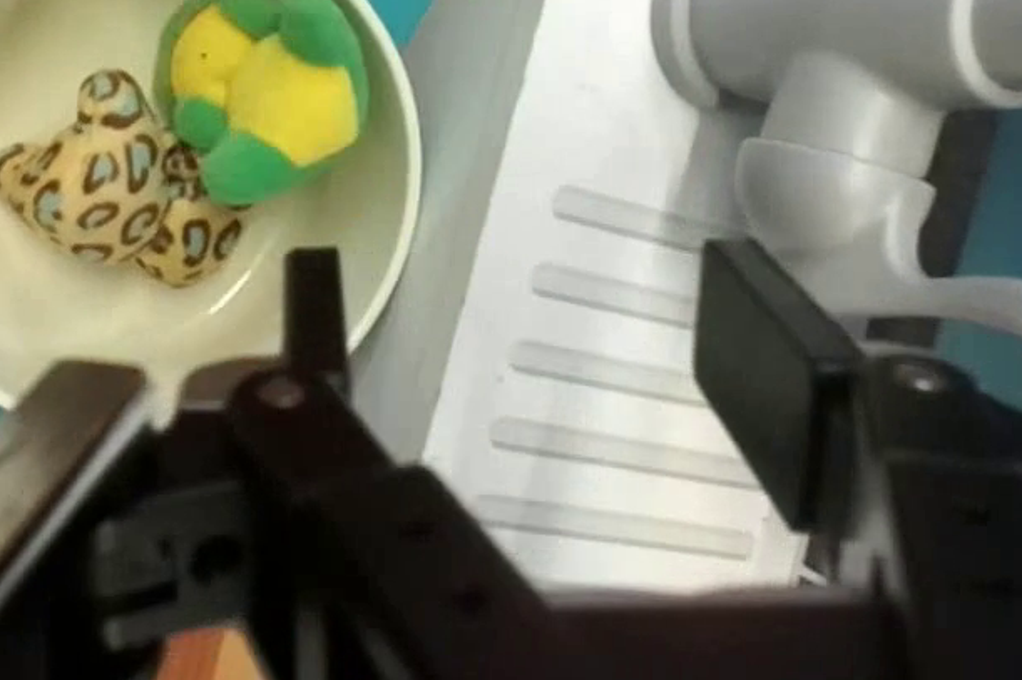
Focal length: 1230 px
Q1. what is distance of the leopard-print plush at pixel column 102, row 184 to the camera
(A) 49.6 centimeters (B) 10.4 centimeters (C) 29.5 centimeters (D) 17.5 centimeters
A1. (C) 29.5 centimeters

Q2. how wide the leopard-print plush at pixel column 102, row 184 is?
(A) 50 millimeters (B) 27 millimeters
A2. (A) 50 millimeters

